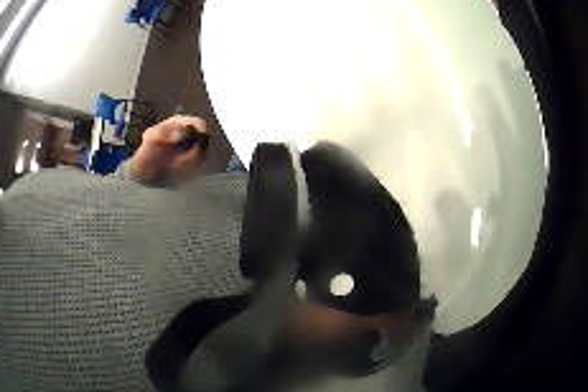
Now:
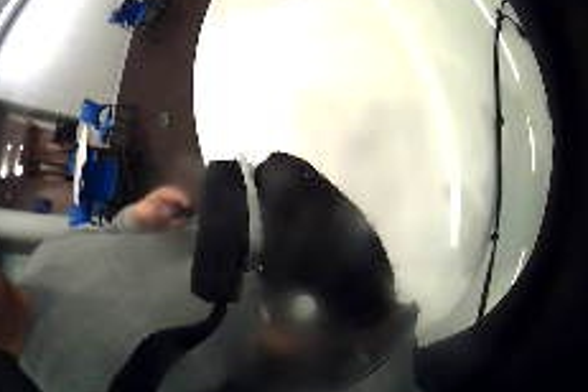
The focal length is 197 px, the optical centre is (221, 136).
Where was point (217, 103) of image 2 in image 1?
[225, 33]
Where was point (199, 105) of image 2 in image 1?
[206, 43]
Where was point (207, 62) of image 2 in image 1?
[215, 5]
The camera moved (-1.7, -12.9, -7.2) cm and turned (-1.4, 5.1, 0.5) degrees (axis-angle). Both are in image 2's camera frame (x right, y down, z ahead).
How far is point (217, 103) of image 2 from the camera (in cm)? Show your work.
Same point in image 1: (225, 33)
Lens distortion: too large to triangulate
Depth by eye ≈ 40.2 cm
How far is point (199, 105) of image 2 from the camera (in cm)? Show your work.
Same point in image 1: (206, 43)
Lens distortion: too large to triangulate
Depth by eye ≈ 44.3 cm
